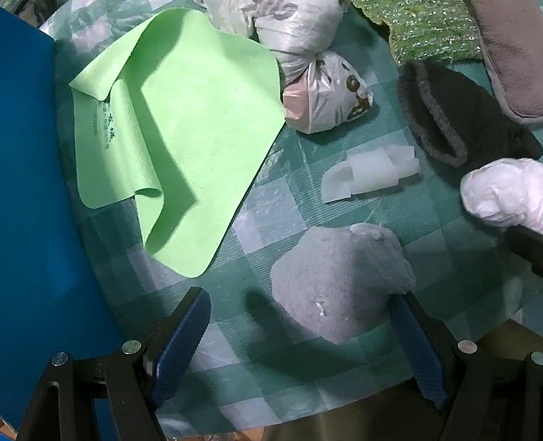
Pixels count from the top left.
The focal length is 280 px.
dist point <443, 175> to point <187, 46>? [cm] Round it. ~16 cm
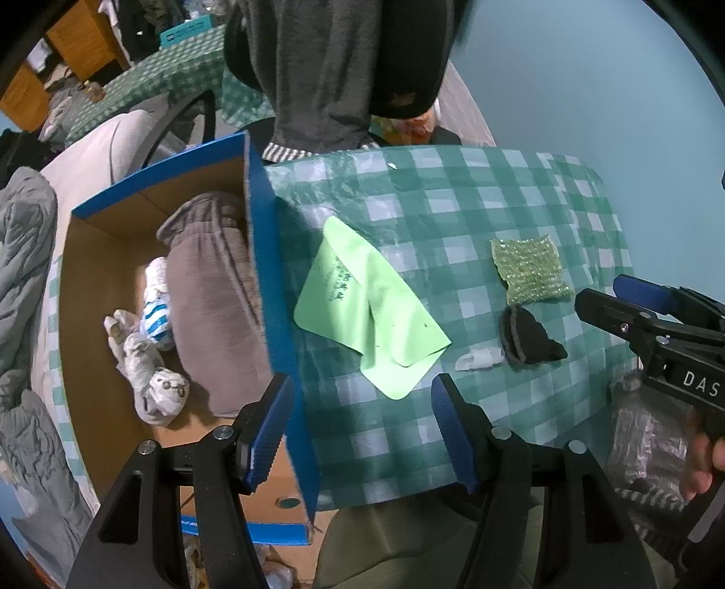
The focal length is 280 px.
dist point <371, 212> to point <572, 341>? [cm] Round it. ~29 cm
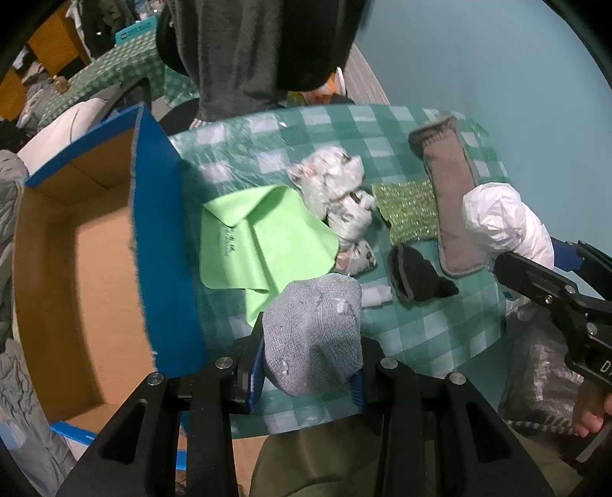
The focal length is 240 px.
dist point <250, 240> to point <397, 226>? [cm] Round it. ~16 cm
